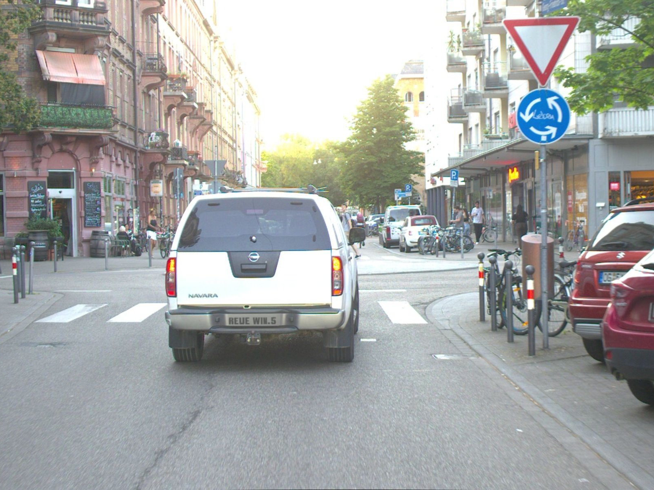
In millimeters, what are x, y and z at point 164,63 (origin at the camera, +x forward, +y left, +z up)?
(66518, 7723, 8567)

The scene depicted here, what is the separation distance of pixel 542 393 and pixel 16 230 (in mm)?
38898

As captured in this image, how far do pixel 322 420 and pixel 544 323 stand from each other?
694cm

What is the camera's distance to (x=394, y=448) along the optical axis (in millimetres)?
9044

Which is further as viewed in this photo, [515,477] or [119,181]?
[119,181]

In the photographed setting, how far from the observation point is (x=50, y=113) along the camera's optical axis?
44765mm

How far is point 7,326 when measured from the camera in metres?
18.3

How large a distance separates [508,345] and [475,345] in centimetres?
60

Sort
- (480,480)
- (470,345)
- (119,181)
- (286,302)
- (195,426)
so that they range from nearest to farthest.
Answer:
(480,480), (195,426), (286,302), (470,345), (119,181)

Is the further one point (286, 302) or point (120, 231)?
point (120, 231)

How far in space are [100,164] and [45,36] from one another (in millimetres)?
4888

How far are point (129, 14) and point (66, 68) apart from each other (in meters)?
8.51

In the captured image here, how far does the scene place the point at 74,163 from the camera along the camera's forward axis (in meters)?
49.7

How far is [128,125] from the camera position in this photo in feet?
182

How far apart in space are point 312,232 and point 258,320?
5.81ft

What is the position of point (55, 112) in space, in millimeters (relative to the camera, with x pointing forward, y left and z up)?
(45127, 8721, 4224)

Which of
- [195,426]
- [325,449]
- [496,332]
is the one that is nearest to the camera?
[325,449]

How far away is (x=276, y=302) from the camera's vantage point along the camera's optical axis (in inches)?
524

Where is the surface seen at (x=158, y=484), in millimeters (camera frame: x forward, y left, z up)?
(7948, 953, -1347)

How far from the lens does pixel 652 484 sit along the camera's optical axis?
26.3ft

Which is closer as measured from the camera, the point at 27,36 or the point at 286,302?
the point at 286,302

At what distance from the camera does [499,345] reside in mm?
15777

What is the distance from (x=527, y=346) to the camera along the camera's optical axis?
15.5m
